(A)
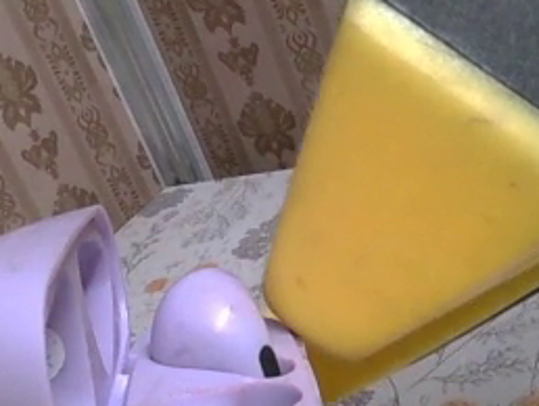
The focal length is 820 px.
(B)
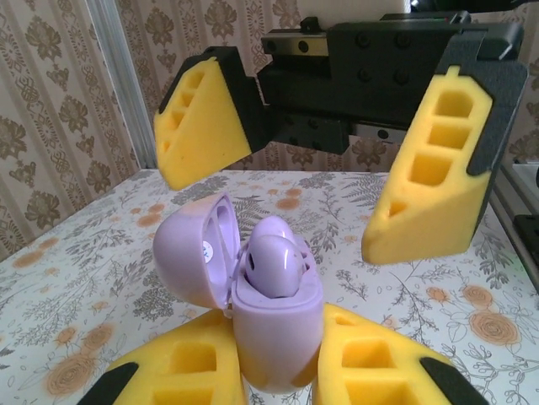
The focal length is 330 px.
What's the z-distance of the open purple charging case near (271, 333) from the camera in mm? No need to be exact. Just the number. 64
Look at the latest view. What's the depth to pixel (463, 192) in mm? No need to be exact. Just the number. 90
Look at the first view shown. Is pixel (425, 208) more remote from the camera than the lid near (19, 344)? yep
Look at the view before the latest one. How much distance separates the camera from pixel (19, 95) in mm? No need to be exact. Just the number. 743
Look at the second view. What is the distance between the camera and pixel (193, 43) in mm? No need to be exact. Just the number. 673
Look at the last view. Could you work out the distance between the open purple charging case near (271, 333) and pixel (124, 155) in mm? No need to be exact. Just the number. 812
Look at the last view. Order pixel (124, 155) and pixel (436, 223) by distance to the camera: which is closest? pixel (436, 223)
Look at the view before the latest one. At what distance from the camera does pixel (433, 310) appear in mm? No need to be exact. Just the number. 91
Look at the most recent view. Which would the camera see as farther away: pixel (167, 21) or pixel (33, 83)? pixel (167, 21)
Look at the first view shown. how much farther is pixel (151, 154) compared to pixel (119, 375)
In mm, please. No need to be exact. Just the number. 789
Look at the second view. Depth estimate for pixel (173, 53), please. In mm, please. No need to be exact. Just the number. 716
